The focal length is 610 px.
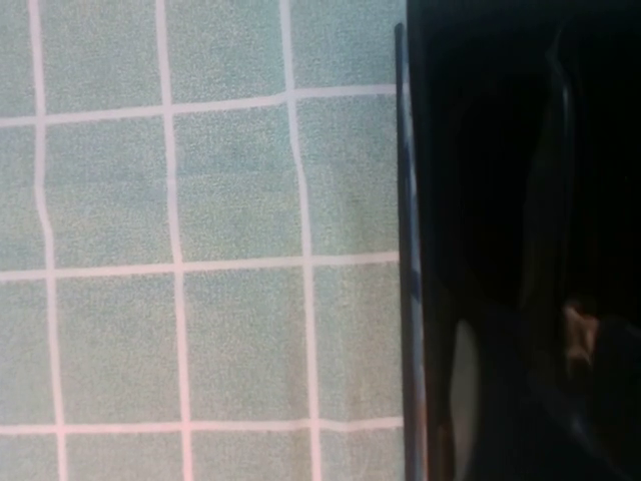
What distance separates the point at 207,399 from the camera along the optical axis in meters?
0.184

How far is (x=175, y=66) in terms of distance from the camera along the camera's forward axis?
18.3 centimetres

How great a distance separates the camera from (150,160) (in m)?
0.184

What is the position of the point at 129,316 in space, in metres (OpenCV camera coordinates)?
(-0.058, 0.019, 0.186)

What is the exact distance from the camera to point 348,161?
0.577ft

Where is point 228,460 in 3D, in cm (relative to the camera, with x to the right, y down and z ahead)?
(-2.7, 6.2, 18.3)

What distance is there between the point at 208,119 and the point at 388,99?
5.3cm

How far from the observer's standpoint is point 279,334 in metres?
0.181

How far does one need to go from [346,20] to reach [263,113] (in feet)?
0.115

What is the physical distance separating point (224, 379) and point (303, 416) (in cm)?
2.6

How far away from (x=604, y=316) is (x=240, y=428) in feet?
0.348

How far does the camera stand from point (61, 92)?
18.7 cm

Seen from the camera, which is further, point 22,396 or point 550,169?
point 22,396

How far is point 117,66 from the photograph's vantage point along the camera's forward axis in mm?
185

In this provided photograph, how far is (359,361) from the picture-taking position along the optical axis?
17.8 cm

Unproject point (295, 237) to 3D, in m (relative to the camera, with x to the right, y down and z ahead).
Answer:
(-0.007, -0.005, 0.180)

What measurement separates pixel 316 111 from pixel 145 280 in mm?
72

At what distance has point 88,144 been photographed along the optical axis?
0.186 meters

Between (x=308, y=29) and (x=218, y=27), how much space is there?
0.089ft
